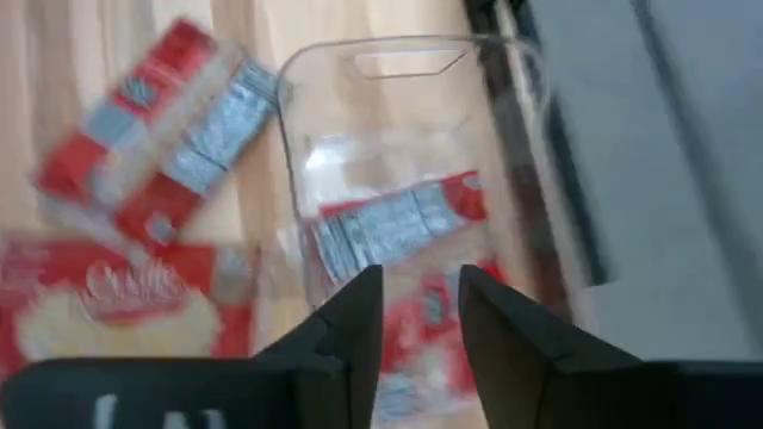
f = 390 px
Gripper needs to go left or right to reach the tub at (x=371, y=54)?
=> left
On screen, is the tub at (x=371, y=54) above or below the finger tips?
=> above
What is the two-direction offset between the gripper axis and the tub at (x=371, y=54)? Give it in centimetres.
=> left by 2.1 centimetres and up by 7.0 centimetres
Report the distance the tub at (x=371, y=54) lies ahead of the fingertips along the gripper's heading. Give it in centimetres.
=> 26.7 centimetres
